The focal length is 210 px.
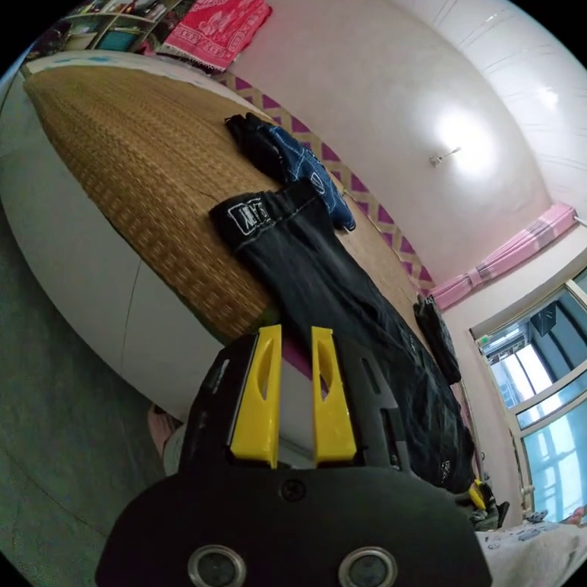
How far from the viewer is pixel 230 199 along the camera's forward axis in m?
0.20

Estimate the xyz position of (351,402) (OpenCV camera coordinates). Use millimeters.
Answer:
(22, 40, 71)

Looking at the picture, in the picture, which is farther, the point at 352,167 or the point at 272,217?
the point at 352,167

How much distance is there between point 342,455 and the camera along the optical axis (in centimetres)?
5.3

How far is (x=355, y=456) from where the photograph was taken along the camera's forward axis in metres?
0.05

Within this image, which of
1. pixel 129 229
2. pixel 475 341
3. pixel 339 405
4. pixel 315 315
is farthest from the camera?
pixel 475 341

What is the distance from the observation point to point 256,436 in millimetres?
60

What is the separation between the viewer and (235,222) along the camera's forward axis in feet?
0.65

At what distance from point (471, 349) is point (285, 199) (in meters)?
1.88

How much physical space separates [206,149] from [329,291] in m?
0.31

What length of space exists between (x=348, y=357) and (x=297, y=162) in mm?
450

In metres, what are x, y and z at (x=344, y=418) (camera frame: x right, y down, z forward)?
(0.018, 0.044, 0.065)

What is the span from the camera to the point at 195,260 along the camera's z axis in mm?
181

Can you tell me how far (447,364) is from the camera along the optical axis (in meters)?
0.69

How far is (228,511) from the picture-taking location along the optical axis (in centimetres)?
3.3

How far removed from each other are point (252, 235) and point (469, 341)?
1994 millimetres

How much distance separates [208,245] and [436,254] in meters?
2.39

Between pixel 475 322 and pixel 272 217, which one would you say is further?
pixel 475 322

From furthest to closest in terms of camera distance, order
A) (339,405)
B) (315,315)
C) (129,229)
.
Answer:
(315,315)
(129,229)
(339,405)

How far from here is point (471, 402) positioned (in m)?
1.04

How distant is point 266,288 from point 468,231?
7.938 ft

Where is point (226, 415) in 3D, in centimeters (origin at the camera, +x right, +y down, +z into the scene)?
(-2.5, 4.3, 6.6)

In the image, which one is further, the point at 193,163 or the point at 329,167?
the point at 329,167
